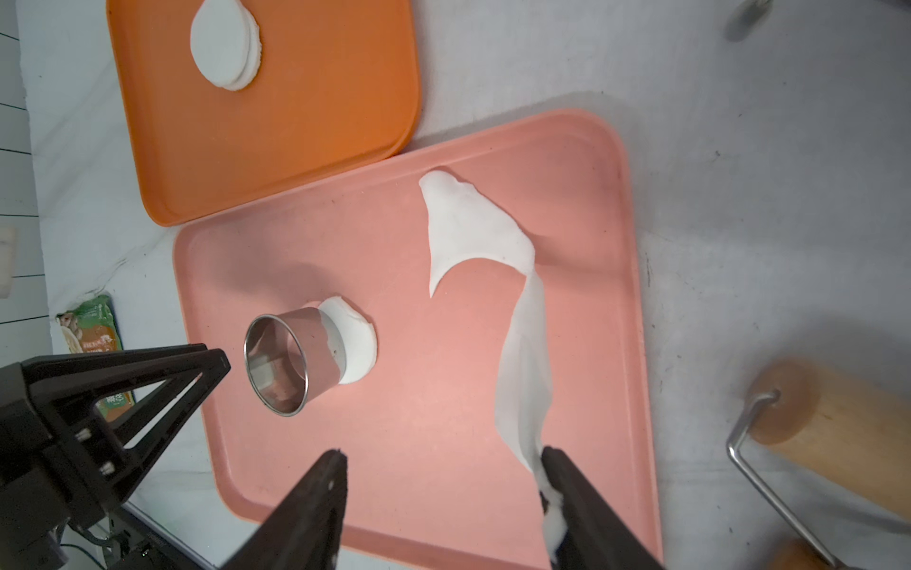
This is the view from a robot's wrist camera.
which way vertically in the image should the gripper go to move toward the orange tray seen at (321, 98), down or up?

up

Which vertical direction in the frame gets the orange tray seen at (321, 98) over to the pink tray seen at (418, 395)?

down

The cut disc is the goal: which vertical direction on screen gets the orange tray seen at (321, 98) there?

down

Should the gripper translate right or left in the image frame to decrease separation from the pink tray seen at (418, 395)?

left

